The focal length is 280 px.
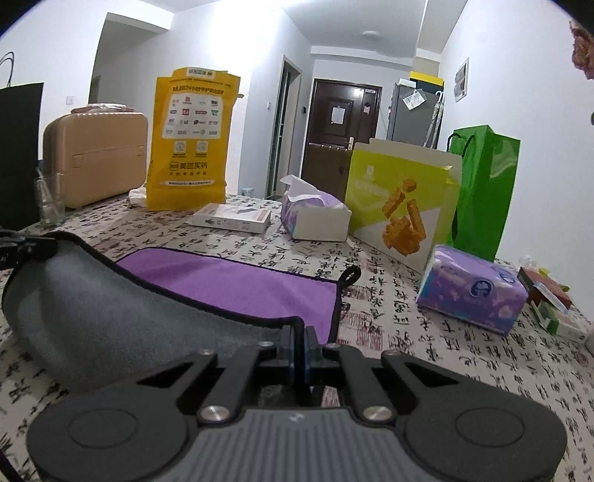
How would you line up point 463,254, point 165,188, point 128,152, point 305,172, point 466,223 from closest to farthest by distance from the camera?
point 463,254 → point 466,223 → point 165,188 → point 128,152 → point 305,172

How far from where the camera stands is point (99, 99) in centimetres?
274.4

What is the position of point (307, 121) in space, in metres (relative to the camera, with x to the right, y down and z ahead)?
(0.148, -2.513, 4.289)

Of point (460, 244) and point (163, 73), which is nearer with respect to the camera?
point (460, 244)

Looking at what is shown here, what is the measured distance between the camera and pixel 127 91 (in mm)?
2606

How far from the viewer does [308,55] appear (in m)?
3.49

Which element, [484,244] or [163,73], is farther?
[163,73]

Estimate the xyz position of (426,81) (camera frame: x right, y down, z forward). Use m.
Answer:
(1.405, -2.044, 2.274)

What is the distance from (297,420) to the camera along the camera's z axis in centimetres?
5.3

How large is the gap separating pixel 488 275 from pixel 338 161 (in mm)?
993

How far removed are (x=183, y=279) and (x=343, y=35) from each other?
4.27m

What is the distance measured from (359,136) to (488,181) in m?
4.39

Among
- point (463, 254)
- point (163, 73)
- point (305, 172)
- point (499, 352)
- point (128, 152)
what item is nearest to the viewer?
point (499, 352)

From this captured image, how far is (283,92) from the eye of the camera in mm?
3241

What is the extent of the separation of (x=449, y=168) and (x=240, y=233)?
34.9 cm

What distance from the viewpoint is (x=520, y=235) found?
0.74 meters

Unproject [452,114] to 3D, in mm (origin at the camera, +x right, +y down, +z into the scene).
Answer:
(1354, -1347, 1872)

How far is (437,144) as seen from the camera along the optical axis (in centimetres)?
244.2

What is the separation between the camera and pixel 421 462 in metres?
0.04

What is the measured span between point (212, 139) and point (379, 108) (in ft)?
14.42

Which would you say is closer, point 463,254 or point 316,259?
point 463,254

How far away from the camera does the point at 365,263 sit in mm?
410

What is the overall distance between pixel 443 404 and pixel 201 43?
3533 mm
